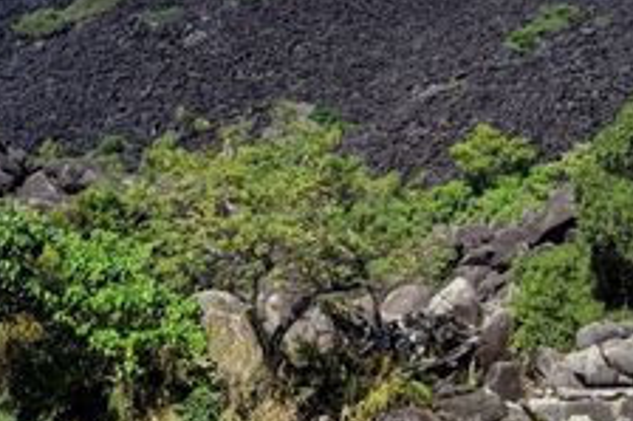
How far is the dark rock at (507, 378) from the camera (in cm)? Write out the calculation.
Edges: (484, 380), (526, 380)
Real span ≈ 28.3 cm
Apparent span = 526 − 484 = 42 px
Focal length ≈ 1310 px
Depth = focal length × real span ÷ apparent span = 1310 × 28.3 ÷ 42 = 882.7 cm
